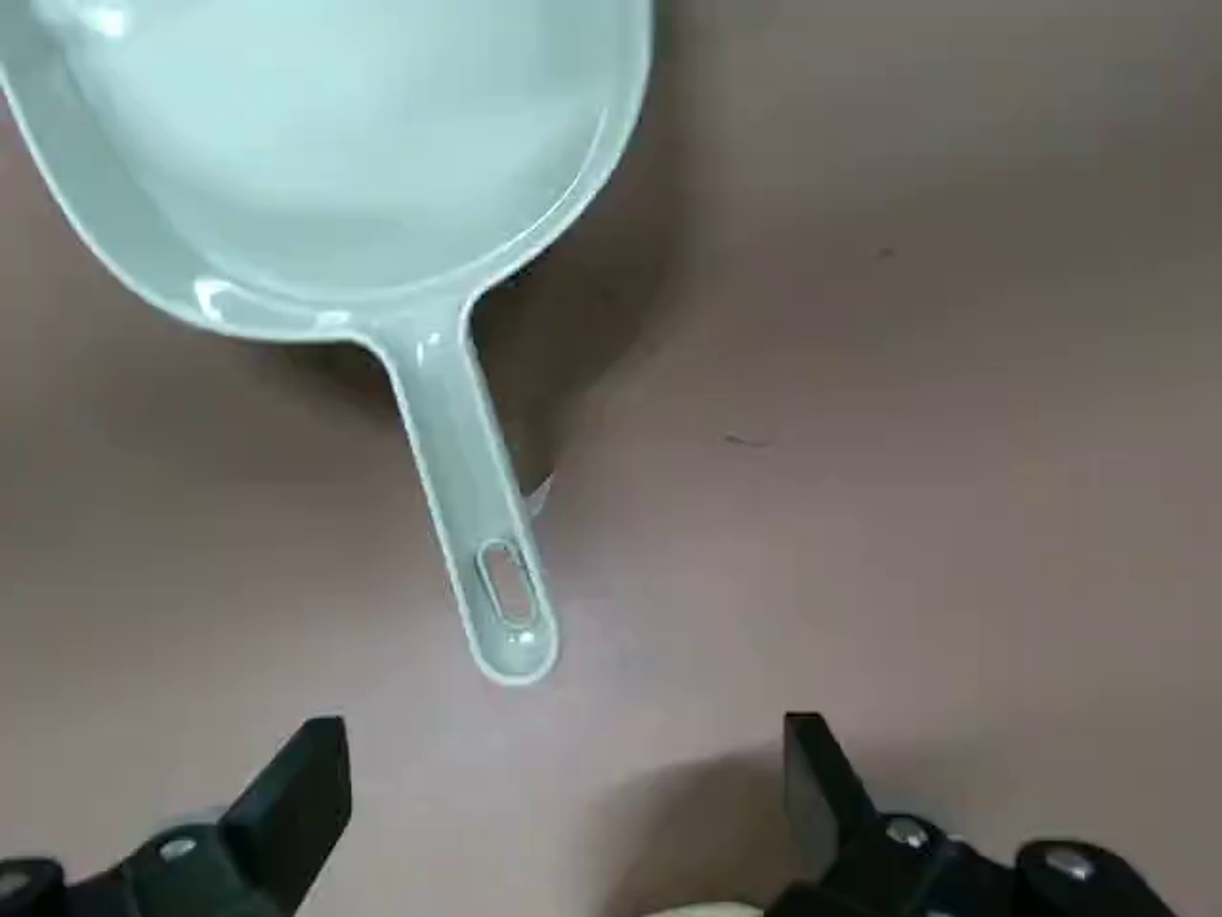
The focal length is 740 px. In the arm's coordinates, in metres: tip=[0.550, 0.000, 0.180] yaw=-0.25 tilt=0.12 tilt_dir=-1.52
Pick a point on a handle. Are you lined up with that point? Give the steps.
Handle: at (426, 348)
Spot straight below the gripper: (581, 497)
Error right in the image ~ -0.053 m
Error up in the image ~ 0.069 m
Image right, in the arm's axes = (cos(yaw), sin(yaw)) = (cos(-0.25), sin(-0.25)) = (0.969, -0.247)
Image up, in the arm's axes = (-sin(yaw), cos(yaw)) = (0.247, 0.969)
Move = error right * image right + error up * image up = -0.053 * (0.969, -0.247) + 0.069 * (0.247, 0.969) = (-0.034, 0.080) m
Goal = tip + move = (0.550, 0.000) + (-0.034, 0.080) = (0.516, 0.080) m
Distance to move = sqrt((-0.034)**2 + 0.080**2) = 0.087 m
Lined up (within 0.02 m)? 0.087 >= 0.02, so no
